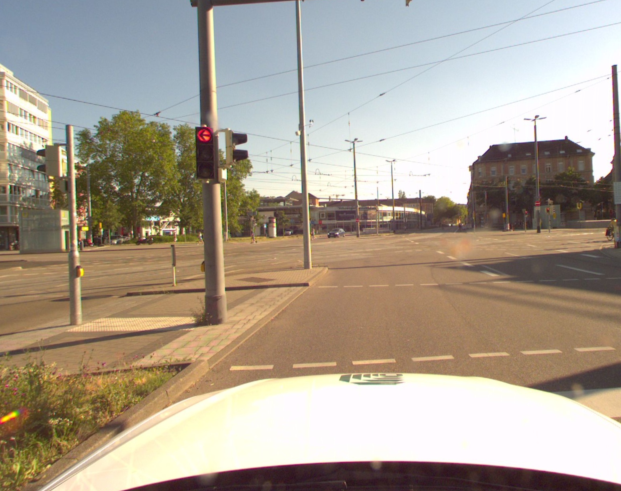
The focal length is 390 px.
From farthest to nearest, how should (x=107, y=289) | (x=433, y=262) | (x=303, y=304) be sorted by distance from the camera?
(x=433, y=262)
(x=107, y=289)
(x=303, y=304)

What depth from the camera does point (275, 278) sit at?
1162 centimetres

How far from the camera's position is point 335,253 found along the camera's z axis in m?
23.1

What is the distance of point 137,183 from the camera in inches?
2545

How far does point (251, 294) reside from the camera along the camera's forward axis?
31.4 ft

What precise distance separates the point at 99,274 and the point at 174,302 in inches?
376

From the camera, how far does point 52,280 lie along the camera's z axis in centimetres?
1578

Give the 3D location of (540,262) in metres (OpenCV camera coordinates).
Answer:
(9.48, 0.71, 14.73)

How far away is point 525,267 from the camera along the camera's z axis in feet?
43.8

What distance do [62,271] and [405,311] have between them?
18.4m

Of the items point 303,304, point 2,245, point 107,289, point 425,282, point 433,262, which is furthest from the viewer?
point 2,245

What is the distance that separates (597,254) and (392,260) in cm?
1040

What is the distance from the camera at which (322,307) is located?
767 cm

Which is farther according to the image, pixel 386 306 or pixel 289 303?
pixel 289 303

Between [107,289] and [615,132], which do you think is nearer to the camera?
[107,289]

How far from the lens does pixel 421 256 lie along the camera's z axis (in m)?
18.8

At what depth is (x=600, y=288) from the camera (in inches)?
339

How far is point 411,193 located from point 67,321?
44047 millimetres

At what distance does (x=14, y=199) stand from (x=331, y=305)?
2521 inches

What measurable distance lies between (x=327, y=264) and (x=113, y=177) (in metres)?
53.6

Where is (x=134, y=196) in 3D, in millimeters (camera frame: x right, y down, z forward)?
(-29080, -8381, 70735)

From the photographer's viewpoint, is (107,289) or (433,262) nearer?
(107,289)

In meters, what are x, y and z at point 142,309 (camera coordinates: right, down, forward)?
(-3.35, 1.26, 8.61)
